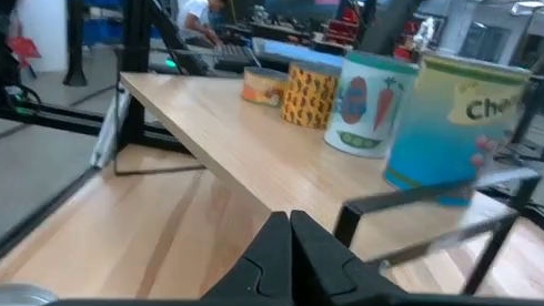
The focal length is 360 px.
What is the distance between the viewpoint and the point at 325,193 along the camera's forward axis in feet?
0.799

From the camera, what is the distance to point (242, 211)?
1.610ft

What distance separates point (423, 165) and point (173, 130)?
20.6 centimetres

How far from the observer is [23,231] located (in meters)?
0.355

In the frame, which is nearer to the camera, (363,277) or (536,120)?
(363,277)

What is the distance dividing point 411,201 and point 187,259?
26.8 cm

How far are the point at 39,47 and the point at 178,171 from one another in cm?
384.1

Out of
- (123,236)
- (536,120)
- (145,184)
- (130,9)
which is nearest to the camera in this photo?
(123,236)

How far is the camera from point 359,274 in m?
0.066

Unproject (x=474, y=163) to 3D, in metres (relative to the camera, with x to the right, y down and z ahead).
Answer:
(0.137, 0.007, 0.249)

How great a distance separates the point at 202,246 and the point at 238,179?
193mm

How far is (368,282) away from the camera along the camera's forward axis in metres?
0.064

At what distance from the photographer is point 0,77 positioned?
601 millimetres

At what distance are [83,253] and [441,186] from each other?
0.331 metres

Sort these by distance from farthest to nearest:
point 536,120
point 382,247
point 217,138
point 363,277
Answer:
point 536,120 → point 217,138 → point 382,247 → point 363,277

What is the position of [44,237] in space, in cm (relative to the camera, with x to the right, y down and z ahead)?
(-23.8, 8.9, 35.7)

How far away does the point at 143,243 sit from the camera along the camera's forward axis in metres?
0.384

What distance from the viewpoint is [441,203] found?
0.260m

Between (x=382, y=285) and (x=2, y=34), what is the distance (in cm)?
79.0

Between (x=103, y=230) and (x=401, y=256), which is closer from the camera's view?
(x=401, y=256)

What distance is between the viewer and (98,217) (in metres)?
0.409

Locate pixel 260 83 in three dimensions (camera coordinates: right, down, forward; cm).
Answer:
(-1.5, -8.4, 43.7)

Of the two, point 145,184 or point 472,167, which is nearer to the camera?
point 472,167
